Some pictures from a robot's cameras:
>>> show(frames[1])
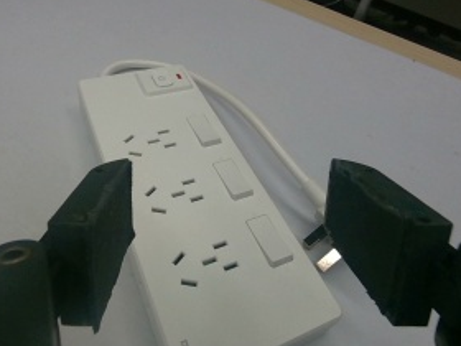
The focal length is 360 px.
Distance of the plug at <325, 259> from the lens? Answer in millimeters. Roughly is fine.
Its depth is about 216 millimeters.
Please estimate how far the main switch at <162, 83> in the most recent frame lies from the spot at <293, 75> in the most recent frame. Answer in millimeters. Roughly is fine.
Roughly 142 millimeters in a straight line.
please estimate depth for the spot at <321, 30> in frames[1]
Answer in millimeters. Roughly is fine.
Maybe 411 millimeters.
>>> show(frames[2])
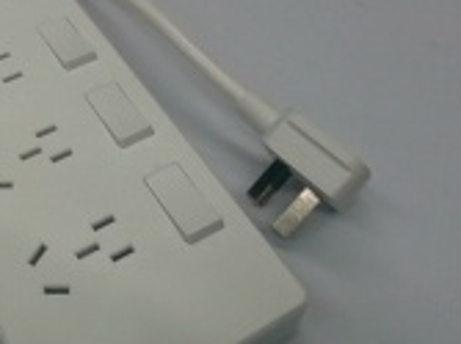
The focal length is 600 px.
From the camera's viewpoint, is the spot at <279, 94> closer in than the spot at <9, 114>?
no
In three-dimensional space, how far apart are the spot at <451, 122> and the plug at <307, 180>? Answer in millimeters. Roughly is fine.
roughly 85 millimeters
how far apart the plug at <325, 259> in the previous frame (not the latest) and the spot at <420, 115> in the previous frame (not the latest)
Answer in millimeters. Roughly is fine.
It's about 197 millimeters.
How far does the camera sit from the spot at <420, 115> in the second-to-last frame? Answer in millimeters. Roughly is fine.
The depth is 337 millimeters.
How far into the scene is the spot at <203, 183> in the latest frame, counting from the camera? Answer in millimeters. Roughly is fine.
Estimated at 202 millimeters.
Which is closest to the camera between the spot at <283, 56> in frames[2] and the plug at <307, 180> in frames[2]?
The plug at <307, 180> in frames[2] is closer to the camera.
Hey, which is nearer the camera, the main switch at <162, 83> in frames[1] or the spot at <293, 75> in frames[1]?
The main switch at <162, 83> in frames[1] is in front.
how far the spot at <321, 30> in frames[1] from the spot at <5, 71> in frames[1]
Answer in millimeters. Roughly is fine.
328 millimeters
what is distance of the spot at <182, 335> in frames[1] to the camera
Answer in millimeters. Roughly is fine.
The depth is 157 millimeters.
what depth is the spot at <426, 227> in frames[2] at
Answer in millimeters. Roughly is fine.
The spot at <426, 227> in frames[2] sits about 233 millimeters away.
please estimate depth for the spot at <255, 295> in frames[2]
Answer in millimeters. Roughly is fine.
181 millimeters, roughly.
